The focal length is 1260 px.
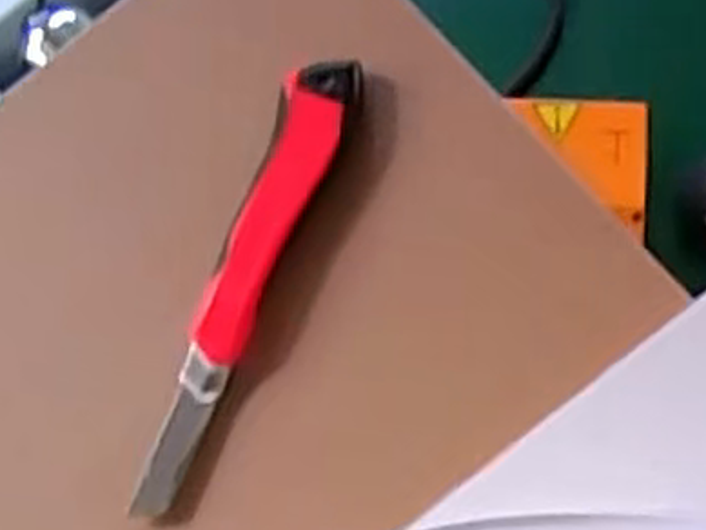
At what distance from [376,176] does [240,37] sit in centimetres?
9.0

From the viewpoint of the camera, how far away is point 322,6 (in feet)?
1.909

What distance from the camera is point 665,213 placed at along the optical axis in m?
1.291

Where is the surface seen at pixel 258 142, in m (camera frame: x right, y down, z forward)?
(-0.044, -0.057, 0.586)

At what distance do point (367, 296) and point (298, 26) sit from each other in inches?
5.12

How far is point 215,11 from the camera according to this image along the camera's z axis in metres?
0.581

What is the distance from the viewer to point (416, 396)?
23.42 inches

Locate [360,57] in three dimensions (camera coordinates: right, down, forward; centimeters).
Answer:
(0.4, -9.8, 58.6)

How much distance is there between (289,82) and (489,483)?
201mm

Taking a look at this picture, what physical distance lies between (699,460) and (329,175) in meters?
0.209

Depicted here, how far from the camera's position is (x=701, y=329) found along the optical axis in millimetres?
534

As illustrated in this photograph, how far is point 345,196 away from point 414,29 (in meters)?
0.086

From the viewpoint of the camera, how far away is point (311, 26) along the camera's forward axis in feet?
1.907

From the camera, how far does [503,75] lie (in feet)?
4.668

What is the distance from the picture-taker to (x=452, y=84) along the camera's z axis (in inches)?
23.22

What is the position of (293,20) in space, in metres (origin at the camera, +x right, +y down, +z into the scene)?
(-0.028, -0.113, 0.580)

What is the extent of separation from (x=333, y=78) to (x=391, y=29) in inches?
1.55

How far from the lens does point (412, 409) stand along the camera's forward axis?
1.951 ft
